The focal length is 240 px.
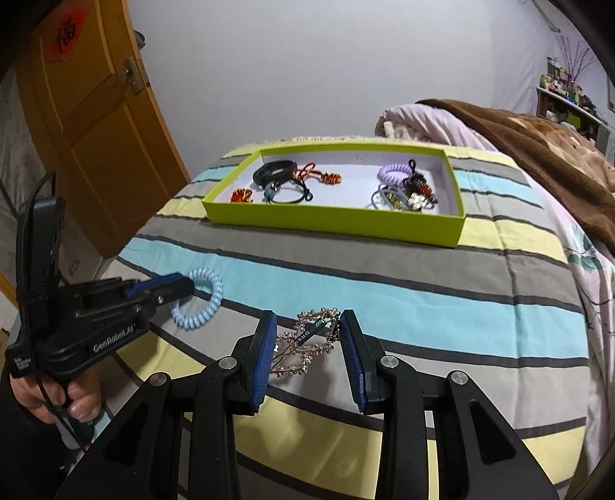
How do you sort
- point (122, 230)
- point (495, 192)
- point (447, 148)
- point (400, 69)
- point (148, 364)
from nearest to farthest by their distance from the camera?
point (148, 364), point (495, 192), point (447, 148), point (400, 69), point (122, 230)

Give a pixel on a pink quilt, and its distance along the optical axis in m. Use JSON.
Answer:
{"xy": [430, 123], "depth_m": 0.453}

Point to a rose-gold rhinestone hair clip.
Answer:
[308,346]

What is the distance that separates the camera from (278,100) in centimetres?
103.0

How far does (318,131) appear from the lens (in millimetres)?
1176

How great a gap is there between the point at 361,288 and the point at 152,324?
0.196 metres

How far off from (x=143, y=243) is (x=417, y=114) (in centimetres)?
66.9

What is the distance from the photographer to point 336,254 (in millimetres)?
203

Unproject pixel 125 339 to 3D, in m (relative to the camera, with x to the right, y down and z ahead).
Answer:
(-0.113, 0.051, 0.110)

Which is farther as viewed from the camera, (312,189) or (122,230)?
(122,230)

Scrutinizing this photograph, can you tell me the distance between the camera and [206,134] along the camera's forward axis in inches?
43.99

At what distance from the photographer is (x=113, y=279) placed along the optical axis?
17.1cm

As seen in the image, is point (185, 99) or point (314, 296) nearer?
point (314, 296)

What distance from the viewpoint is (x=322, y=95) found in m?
1.027

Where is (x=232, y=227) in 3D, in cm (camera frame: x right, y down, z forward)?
(-8.4, -3.6, 26.3)

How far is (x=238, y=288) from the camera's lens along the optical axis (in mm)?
199

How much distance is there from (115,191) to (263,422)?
138.5cm

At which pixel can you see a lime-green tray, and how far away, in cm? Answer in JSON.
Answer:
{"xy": [330, 221], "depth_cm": 21.0}

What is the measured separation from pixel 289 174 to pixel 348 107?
3.550 feet

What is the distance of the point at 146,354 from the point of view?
16.6 cm

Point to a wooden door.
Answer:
(100,127)
